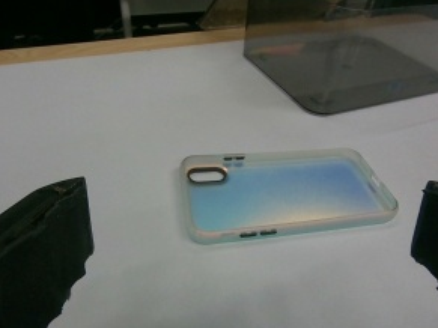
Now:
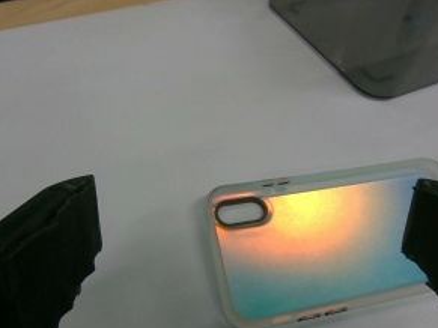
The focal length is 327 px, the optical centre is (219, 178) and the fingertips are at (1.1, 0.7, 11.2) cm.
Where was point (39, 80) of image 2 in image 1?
[63, 93]
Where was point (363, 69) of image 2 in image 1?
[310, 97]
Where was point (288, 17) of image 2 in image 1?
[258, 63]
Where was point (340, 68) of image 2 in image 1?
[292, 95]
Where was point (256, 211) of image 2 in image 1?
[219, 176]
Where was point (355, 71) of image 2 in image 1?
[304, 97]
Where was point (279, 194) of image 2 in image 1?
[237, 167]
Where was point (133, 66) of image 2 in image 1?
[135, 88]
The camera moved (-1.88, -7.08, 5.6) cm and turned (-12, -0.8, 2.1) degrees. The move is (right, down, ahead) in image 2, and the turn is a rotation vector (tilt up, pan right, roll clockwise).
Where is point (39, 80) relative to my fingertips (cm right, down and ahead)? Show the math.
Match in image 1: (63, 93)
Lens distortion: small
Corrected for the turn = (63, 93) rotated by (12, 0.8, -2.1) degrees = (52, 22)
Parallax in y = 22 - 80 = -58 px
Pixels from centre = 22 - 178 = -156 px
Depth = (focal length × move down - pixels from centre × move ahead) / parallax = (327 × (-7.08) - (-156) × 5.6) / (-58) = (-2315.16 - (-873.6)) / (-58) = -1441.56 / (-58) = 24.9 cm
Right of the camera ≈ -13.8 cm
Down from the camera ≈ -7.6 cm
Offset = (right, down, depth) - fingertips = (-13.8, -7.6, 24.9) - (1.1, 0.7, 11.2) = (-14.9, -8.3, 13.7) cm
Would closing now pinch that exact spot? no
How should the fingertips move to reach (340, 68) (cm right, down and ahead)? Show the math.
Match in image 1: (292, 95)
Lens distortion: small
Corrected for the turn = (292, 95) rotated by (12, 0.8, -2.1) degrees = (298, 13)
Parallax in y = 13 - 68 = -55 px
Pixels from centre = 13 - 178 = -165 px
Depth = (focal length × move down - pixels from centre × move ahead) / parallax = (327 × (-7.08) - (-165) × 5.6) / (-55) = (-2315.16 - (-924)) / (-55) = -1391.16 / (-55) = 25.3 cm
Right of the camera = (x - centre x) × depth / focal length = (340 - 219) × 25.3 / 327 = 9.4 cm
Down from the camera = (y - centre y) × depth / focal length = (68 - 178) × 25.3 / 327 = -8.5 cm
Offset = (right, down, depth) - fingertips = (9.4, -8.5, 25.3) - (1.1, 0.7, 11.2) = (8.3, -9.2, 14.1) cm
Would closing now pinch that exact spot? no
